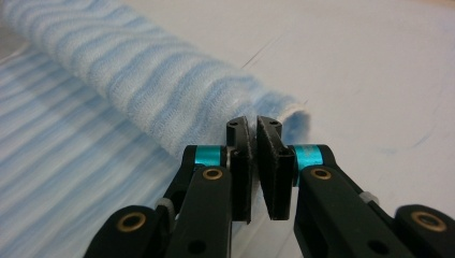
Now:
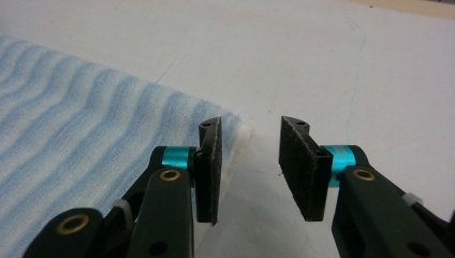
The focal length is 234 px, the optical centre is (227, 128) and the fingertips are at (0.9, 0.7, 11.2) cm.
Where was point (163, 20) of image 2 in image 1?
[258, 7]
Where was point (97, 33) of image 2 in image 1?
[200, 12]
